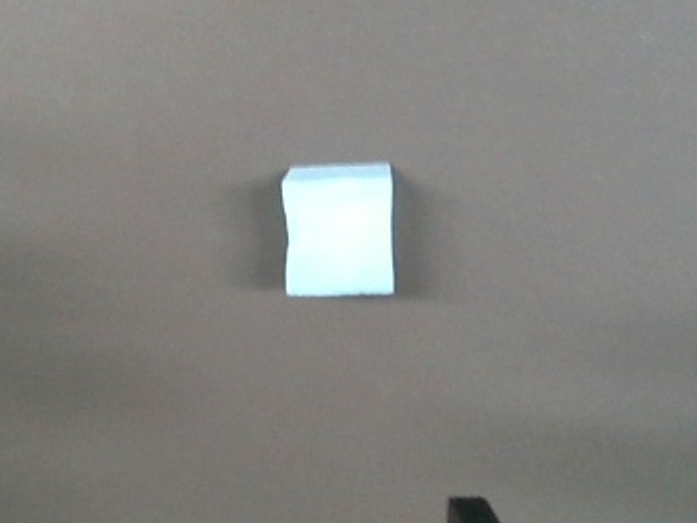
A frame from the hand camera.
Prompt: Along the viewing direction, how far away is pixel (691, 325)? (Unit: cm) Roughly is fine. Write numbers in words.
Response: forty-nine centimetres

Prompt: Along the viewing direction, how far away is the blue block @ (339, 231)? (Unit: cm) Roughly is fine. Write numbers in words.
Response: forty-one centimetres

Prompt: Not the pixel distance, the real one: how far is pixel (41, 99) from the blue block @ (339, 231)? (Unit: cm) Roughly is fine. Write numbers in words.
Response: twenty centimetres

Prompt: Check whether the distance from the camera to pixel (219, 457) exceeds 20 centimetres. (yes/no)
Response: yes

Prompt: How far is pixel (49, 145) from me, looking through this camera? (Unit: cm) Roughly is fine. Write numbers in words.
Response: forty-five centimetres

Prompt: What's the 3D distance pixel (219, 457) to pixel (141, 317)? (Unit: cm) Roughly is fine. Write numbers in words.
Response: eleven centimetres

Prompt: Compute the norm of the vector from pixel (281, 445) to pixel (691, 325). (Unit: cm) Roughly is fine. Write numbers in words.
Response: twenty-six centimetres

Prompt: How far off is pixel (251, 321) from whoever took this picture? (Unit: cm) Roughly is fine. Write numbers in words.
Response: forty-eight centimetres

